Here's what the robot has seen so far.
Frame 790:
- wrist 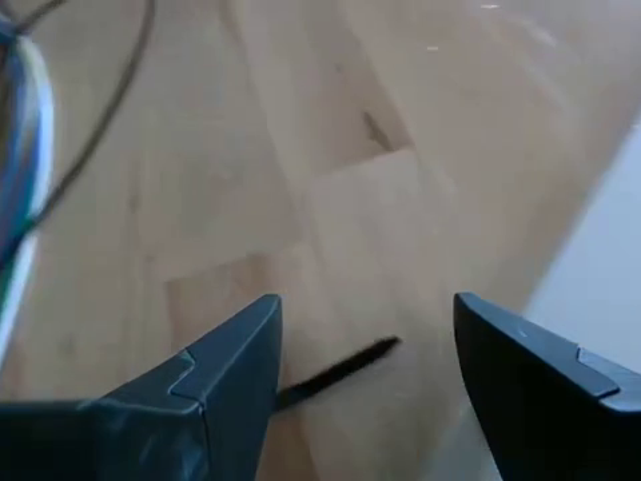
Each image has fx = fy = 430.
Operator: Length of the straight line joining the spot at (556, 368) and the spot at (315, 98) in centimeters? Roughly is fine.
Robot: 12 cm or so.
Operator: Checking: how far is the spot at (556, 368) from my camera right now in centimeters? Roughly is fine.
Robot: The camera is 7 cm from the spot at (556, 368).
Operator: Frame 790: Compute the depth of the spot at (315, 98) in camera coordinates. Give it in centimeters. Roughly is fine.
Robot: Its depth is about 16 cm.
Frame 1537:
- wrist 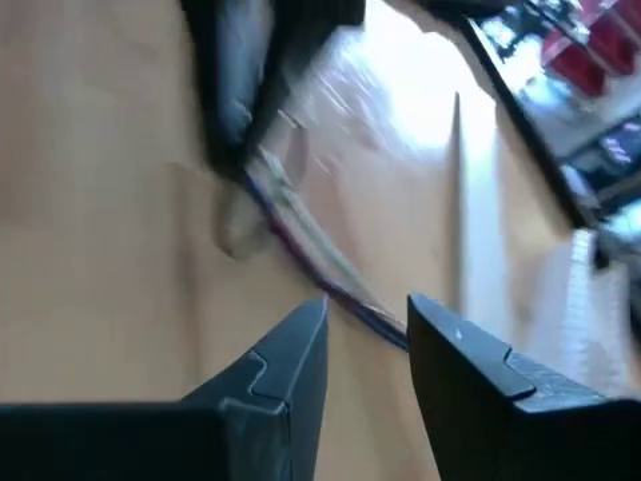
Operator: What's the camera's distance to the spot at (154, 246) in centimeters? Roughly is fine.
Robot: Around 20 cm.
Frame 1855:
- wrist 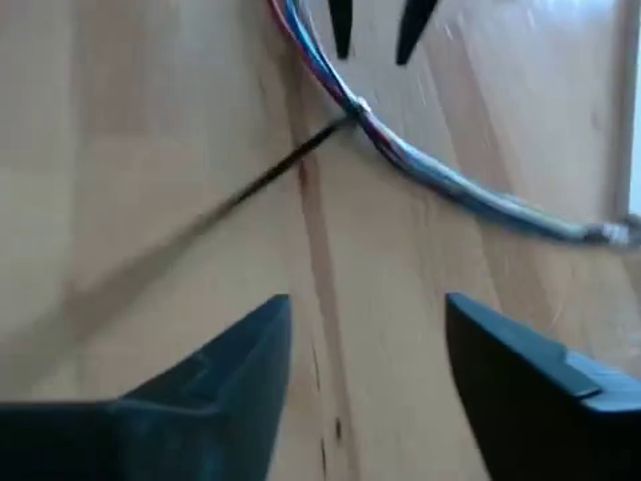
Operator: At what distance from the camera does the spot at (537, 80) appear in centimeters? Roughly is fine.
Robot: I'd estimate 26 cm.
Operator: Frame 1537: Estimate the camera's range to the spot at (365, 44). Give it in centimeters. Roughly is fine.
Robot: The spot at (365, 44) sits about 45 cm away.
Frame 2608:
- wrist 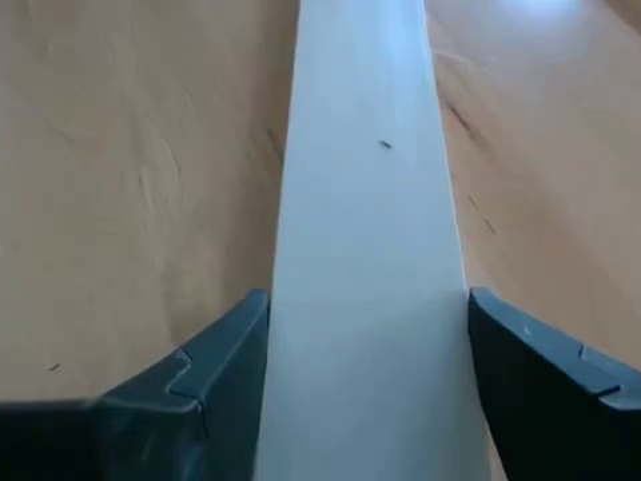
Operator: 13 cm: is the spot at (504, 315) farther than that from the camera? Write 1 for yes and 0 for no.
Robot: 0
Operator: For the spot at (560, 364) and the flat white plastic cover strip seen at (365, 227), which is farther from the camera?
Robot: The flat white plastic cover strip seen at (365, 227) is further.
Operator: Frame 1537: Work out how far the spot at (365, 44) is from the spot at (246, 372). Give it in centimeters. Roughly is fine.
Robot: Around 44 cm, point to point.
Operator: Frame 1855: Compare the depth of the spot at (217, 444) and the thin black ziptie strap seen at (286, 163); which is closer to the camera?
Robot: The spot at (217, 444) is nearer the lens.
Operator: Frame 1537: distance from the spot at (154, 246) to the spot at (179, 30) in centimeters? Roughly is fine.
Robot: Close to 17 cm.
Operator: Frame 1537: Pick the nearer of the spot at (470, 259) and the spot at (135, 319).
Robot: It looks like the spot at (135, 319) is nearer.
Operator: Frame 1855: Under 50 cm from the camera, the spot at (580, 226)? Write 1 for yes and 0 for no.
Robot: 1
